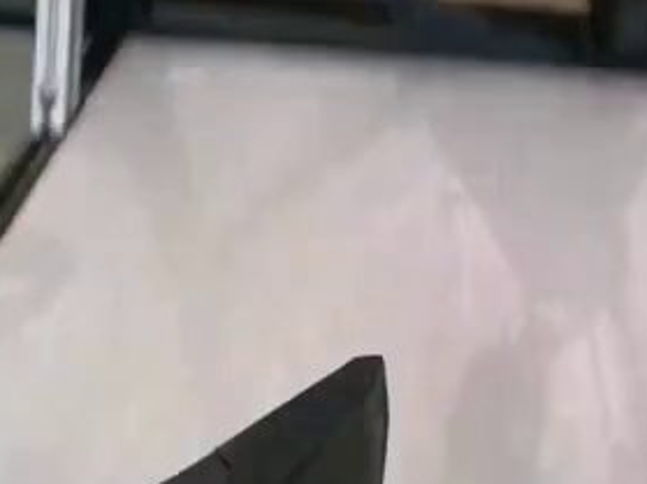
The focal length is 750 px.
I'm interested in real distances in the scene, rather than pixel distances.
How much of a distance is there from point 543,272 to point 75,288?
0.782 feet

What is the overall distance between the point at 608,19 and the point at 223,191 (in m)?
0.302

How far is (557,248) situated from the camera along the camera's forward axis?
15.80 inches

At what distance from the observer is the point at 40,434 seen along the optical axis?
1.109 ft

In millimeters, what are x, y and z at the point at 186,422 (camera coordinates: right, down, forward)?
(-57, 78, 337)

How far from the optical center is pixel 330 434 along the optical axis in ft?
0.256

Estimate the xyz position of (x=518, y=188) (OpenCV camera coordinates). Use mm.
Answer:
(118, -32, 438)

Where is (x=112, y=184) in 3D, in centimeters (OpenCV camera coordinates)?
(-11.5, -3.2, 45.7)

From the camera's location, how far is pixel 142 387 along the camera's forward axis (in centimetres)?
35.2

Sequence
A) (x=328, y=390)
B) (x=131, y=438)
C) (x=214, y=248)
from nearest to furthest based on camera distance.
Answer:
(x=328, y=390) < (x=131, y=438) < (x=214, y=248)

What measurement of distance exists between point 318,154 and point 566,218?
0.157 meters

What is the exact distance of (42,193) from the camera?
0.455 metres

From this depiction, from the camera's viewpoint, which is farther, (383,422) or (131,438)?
(131,438)

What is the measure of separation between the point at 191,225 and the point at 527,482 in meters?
0.228

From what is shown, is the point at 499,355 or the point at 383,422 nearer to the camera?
the point at 383,422

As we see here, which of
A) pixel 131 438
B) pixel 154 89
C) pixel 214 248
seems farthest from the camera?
pixel 154 89

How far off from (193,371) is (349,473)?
0.283 meters

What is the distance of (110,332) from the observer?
1.238 ft

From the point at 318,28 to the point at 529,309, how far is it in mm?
275

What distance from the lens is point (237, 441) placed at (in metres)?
0.078

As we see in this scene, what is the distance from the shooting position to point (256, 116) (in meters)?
0.500

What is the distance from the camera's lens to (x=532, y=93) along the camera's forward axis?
50.8cm
